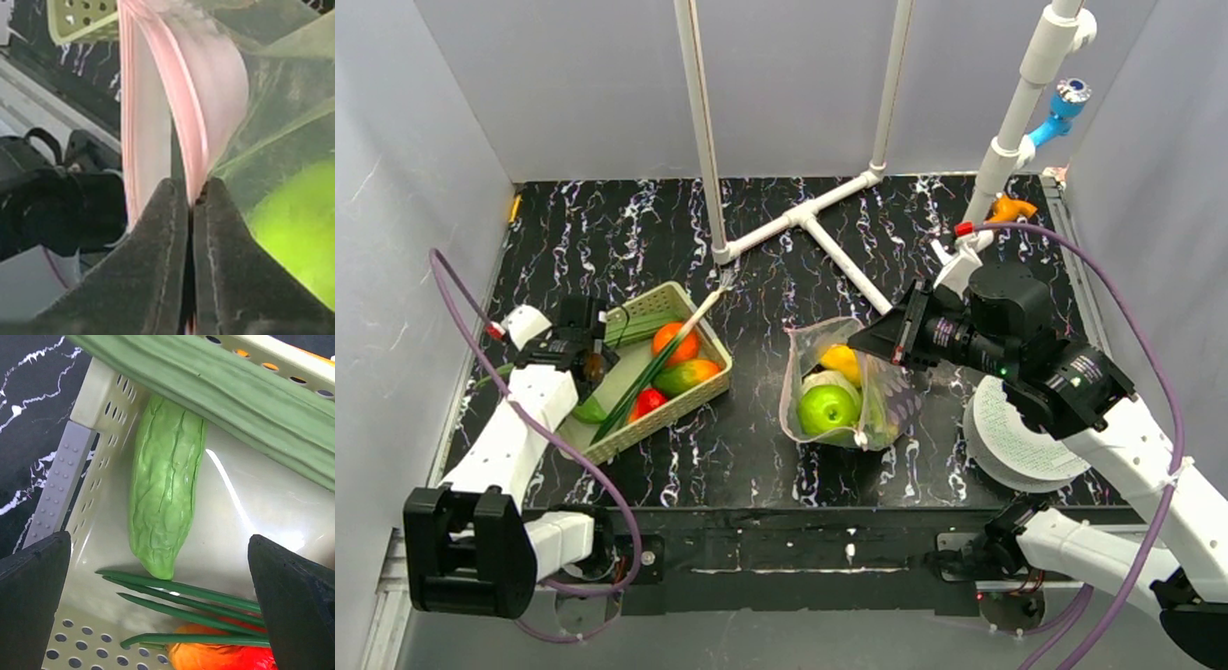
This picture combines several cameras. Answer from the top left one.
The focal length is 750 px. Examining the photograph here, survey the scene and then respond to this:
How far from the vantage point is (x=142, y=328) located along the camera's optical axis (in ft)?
0.26

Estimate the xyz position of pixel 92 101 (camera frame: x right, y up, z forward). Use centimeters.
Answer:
(-6.9, 6.3, 70.1)

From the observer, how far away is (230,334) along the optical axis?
77mm

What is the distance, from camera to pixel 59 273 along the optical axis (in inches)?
29.13

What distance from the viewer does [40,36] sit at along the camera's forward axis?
30.36 inches

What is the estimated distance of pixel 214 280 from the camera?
0.309ft

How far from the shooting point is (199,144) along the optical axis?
13.5cm

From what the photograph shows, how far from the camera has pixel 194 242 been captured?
111 millimetres

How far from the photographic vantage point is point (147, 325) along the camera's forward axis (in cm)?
8.0

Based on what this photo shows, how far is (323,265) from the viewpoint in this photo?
0.20 meters
